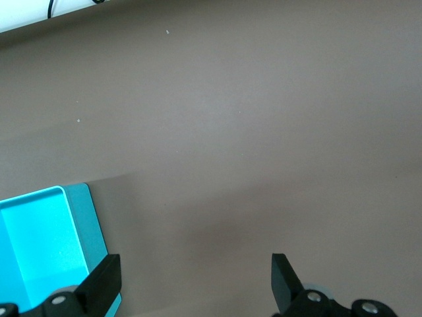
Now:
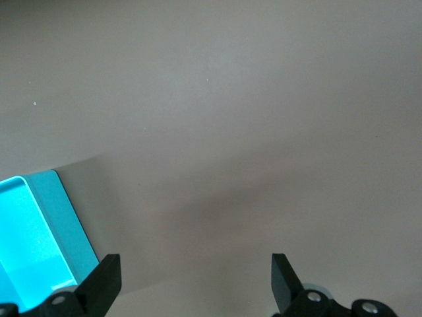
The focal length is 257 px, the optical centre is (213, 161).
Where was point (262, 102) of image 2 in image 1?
[288, 137]
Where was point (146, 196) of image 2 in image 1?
[170, 216]
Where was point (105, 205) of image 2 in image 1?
[129, 222]
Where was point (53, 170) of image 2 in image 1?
[86, 183]
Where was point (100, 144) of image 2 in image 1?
[133, 163]
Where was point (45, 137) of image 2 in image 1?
[82, 152]
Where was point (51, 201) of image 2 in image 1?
[81, 212]
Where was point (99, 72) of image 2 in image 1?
[141, 97]
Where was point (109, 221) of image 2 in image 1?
[131, 238]
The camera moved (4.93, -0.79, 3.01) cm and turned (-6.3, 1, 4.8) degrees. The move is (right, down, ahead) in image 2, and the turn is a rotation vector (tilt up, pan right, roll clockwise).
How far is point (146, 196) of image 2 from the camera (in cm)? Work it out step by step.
In image 1: (170, 216)
Lens distortion: small
With the camera's turn undone = (170, 216) rotated by (6.3, -1, -4.8) degrees = (170, 191)
Shift in x = 170 - 146 = 24 px
Pixels from centre = 170 - 213 = -43 px
Depth = (focal length * move right - pixels from centre * move ahead) / shift = (257 * 4.93 - (-43) * 3.01) / 24 = (1267.01 - (-129.43)) / 24 = 1396.44 / 24 = 58.2 cm
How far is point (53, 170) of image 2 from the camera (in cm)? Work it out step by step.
In image 1: (86, 183)
Lens distortion: small
With the camera's turn undone = (86, 183) rotated by (6.3, -1, -4.8) degrees = (82, 166)
Shift in x = 82 - 53 = 29 px
Pixels from centre = 82 - 213 = -131 px
Depth = (focal length * move right - pixels from centre * move ahead) / shift = (257 * 4.93 - (-131) * 3.01) / 29 = (1267.01 - (-394.31)) / 29 = 1661.32 / 29 = 57.3 cm
